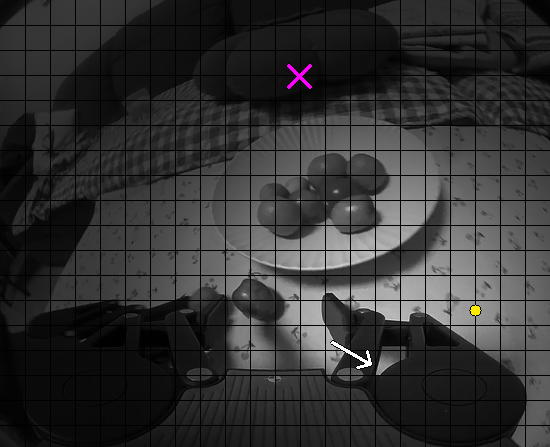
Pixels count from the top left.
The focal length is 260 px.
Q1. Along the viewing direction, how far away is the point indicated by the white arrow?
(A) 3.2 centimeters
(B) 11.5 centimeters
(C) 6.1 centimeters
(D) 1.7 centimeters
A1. (C)

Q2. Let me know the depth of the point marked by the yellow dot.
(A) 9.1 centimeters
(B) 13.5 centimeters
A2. (B)

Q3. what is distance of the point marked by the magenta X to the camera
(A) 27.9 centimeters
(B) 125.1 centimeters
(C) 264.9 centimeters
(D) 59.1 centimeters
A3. (A)

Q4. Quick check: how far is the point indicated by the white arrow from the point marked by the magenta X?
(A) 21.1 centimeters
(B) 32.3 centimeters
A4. (B)

